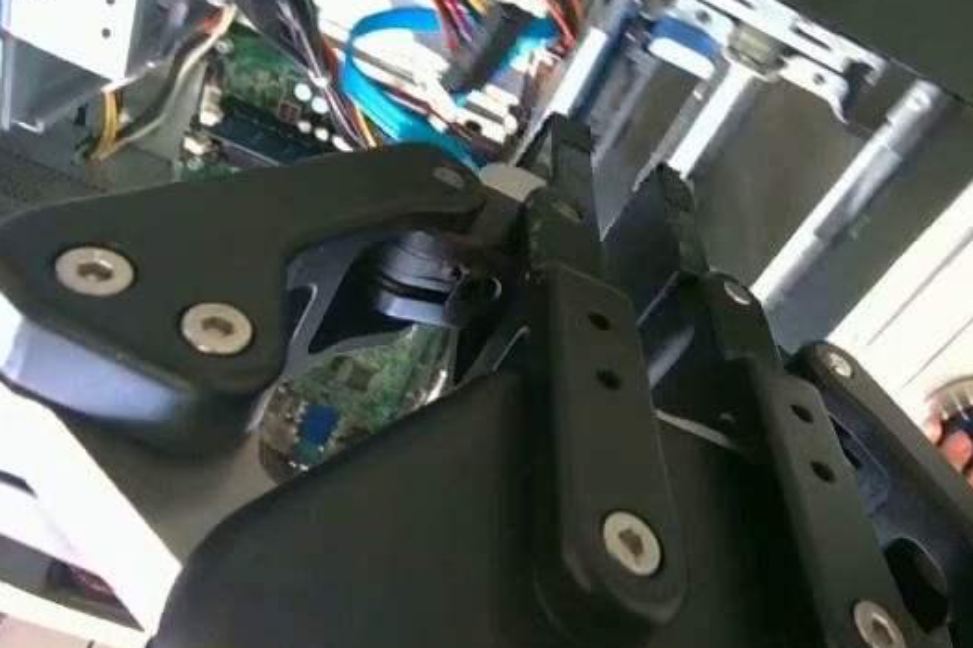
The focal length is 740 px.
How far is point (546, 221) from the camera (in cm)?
11.5
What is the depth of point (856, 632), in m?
0.067
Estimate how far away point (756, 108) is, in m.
0.352
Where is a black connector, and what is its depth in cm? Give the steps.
Location: (500, 30)
Edge pixels: (459, 92), (517, 5)
Size in pixels = √((517 - 459)² + (92 - 5)²) = 105 px
True size ≈ 2.4 cm
Distance from the camera = focal length · true size / size in pixels = 740 · 2.4 / 105 = 16.9 cm
